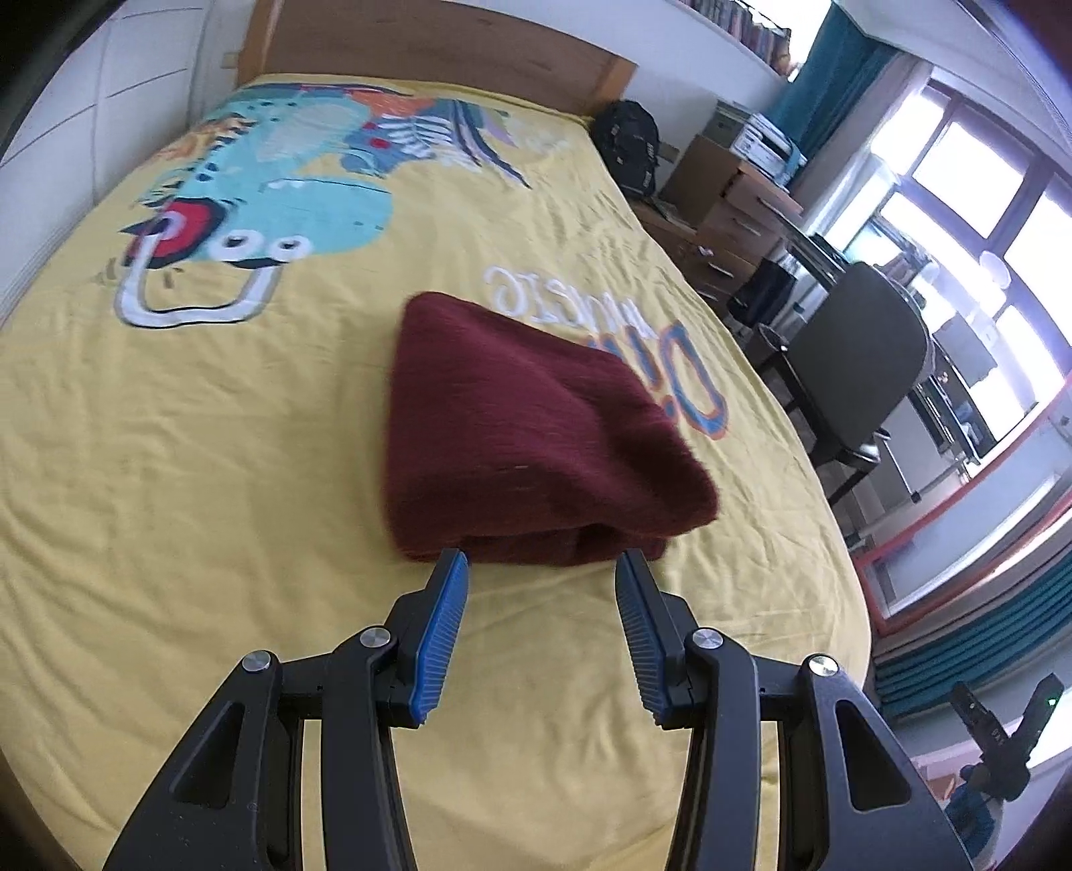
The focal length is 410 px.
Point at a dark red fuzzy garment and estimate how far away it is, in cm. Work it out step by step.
Pixel: (528, 429)
Opposite edges: (385, 425), (681, 436)
Apparent size = √((681 - 385)² + (436 - 425)²) = 296 px
Physical size ≈ 22.5 cm
Depth = focal length · physical size / apparent size = 410 · 22.5 / 296 = 31.2 cm
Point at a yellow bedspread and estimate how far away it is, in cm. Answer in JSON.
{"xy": [200, 436], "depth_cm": 25.6}
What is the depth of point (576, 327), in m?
0.523
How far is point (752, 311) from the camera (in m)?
1.598
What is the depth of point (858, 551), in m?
1.392
